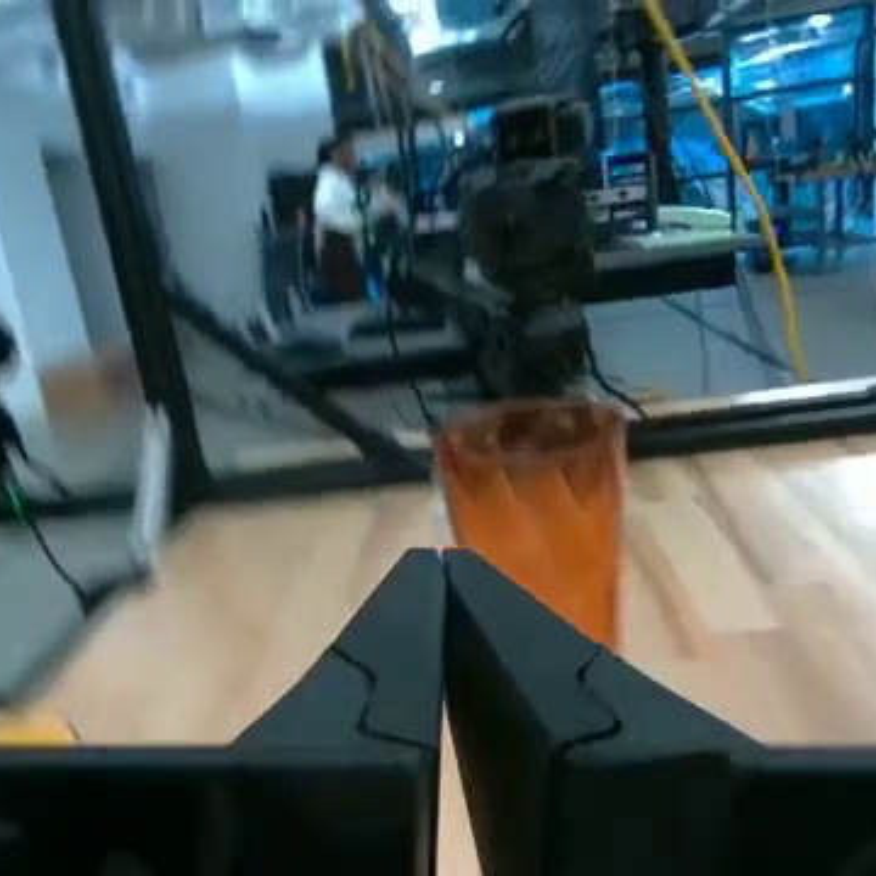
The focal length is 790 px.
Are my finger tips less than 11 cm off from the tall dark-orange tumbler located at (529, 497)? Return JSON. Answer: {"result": false}
